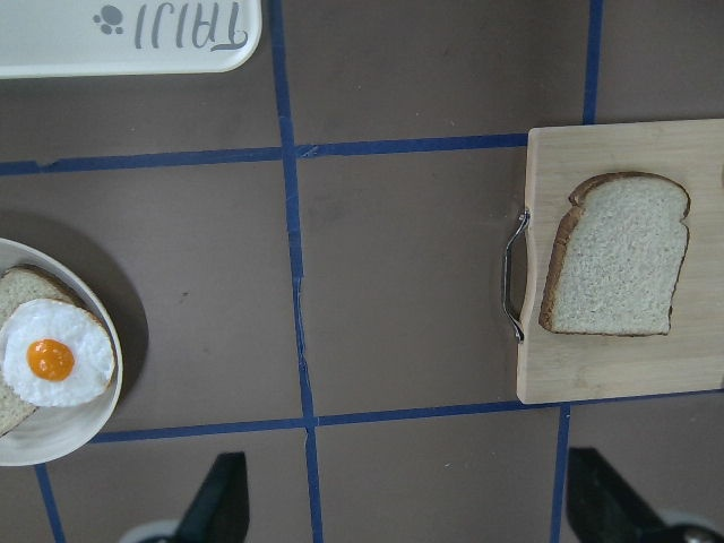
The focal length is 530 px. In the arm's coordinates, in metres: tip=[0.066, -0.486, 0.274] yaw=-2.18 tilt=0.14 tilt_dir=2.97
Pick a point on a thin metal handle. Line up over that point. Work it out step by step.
Thin metal handle: pixel (524, 220)
Going straight down, the gripper lands at: (357, 259)
Offset right in the picture ≈ 0.135 m
Offset up in the picture ≈ 0.031 m
Picture right, in the arm's axes = (cos(yaw), sin(yaw)) = (cos(-2.18), sin(-2.18)) = (-0.572, -0.820)
Picture up, in the arm's axes = (-sin(yaw), cos(yaw)) = (0.820, -0.572)
Move = offset right · picture right + offset up · picture up = 0.135 · (-0.572, -0.820) + 0.031 · (0.820, -0.572) = (-0.052, -0.128) m
Goal = tip + move = (0.066, -0.486) + (-0.052, -0.128) = (0.014, -0.614) m
Distance to move = √((-0.052)² + (-0.128)²) = 0.138 m
Already lined up (within 0.02 m)? 0.138 ≥ 0.02, so no
